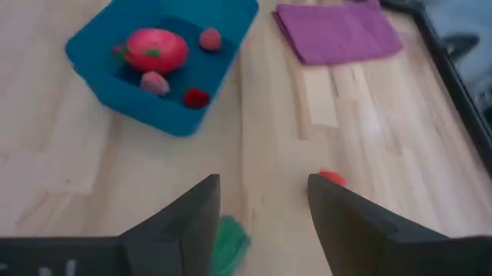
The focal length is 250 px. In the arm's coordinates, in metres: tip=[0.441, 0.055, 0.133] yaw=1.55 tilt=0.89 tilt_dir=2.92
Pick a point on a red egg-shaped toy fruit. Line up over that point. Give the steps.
Red egg-shaped toy fruit: pixel (154, 50)
Where the gripper would land: (222, 226)
Offset right in the image ~ -0.081 m
Offset up in the image ~ 0.161 m
Image right, in the arm's axes = (cos(yaw), sin(yaw)) = (cos(1.55), sin(1.55)) = (0.021, 1.000)
Image up, in the arm's axes = (-sin(yaw), cos(yaw)) = (-1.000, 0.021)
Move = offset right * image right + offset up * image up = -0.081 * (0.021, 1.000) + 0.161 * (-1.000, 0.021) = (-0.163, -0.078) m
Target = tip + move = (0.441, 0.055) + (-0.163, -0.078) = (0.278, -0.023) m
Length of the move = sqrt((-0.163)**2 + (-0.078)**2) = 0.181 m
Lined up before moving (within 0.02 m)? 0.181 >= 0.02, so no
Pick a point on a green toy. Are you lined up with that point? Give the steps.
Green toy: pixel (233, 241)
Where the gripper would land: (222, 226)
Offset right in the image ~ 0.009 m
Offset up in the image ~ -0.012 m
Image right, in the arm's axes = (cos(yaw), sin(yaw)) = (cos(1.55), sin(1.55)) = (0.021, 1.000)
Image up, in the arm's axes = (-sin(yaw), cos(yaw)) = (-1.000, 0.021)
Move = offset right * image right + offset up * image up = 0.009 * (0.021, 1.000) + (-0.012) * (-1.000, 0.021) = (0.012, 0.009) m
Target = tip + move = (0.441, 0.055) + (0.012, 0.009) = (0.453, 0.064) m
Length of the move = sqrt(0.012**2 + 0.009**2) = 0.015 m
Lined up (within 0.02 m)? 0.015 < 0.02, so yes
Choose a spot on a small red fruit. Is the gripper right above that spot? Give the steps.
Small red fruit: pixel (197, 98)
Where the gripper would land: (222, 226)
Offset right in the image ~ -0.034 m
Offset up in the image ~ 0.132 m
Image right, in the arm's axes = (cos(yaw), sin(yaw)) = (cos(1.55), sin(1.55)) = (0.021, 1.000)
Image up, in the arm's axes = (-sin(yaw), cos(yaw)) = (-1.000, 0.021)
Move = offset right * image right + offset up * image up = -0.034 * (0.021, 1.000) + 0.132 * (-1.000, 0.021) = (-0.133, -0.031) m
Target = tip + move = (0.441, 0.055) + (-0.133, -0.031) = (0.308, 0.024) m
Length of the move = sqrt((-0.133)**2 + (-0.031)**2) = 0.137 m
Lined up (within 0.02 m)? 0.137 >= 0.02, so no
